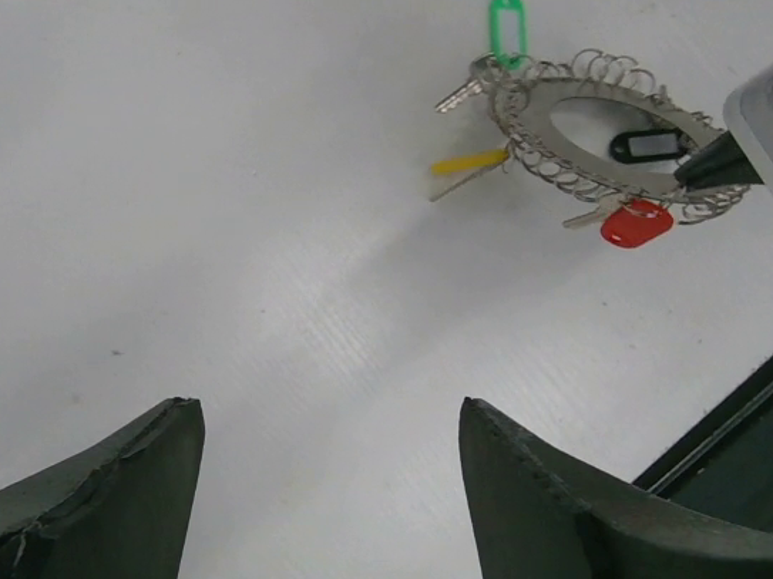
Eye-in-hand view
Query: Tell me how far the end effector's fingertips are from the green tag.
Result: The gap is 35.1cm.
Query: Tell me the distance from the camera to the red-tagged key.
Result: About 31.1cm.
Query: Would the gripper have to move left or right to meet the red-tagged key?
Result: Right.
